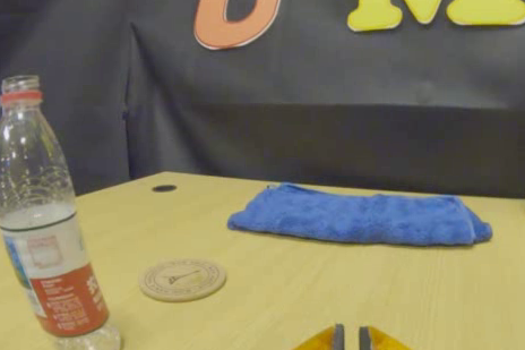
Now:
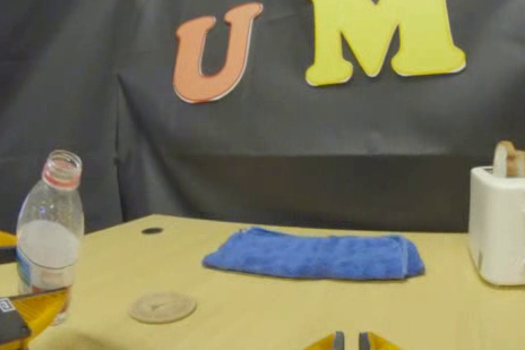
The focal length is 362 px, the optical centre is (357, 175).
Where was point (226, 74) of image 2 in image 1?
[255, 19]
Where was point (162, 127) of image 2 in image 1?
[178, 76]
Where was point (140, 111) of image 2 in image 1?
[155, 60]
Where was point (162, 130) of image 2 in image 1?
[178, 79]
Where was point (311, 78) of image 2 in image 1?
[354, 23]
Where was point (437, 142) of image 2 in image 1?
[496, 96]
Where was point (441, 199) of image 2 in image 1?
[495, 161]
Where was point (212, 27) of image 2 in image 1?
out of view
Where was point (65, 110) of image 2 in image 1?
[71, 61]
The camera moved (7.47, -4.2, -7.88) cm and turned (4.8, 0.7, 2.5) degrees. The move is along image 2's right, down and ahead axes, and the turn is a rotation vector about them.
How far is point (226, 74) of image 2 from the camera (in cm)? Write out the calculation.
Same point in image 1: (255, 19)
Lens distortion: too large to triangulate
Depth ≈ 85.1 cm
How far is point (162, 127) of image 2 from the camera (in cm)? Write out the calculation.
Same point in image 1: (178, 76)
Lens distortion: too large to triangulate
Depth ≈ 92.8 cm
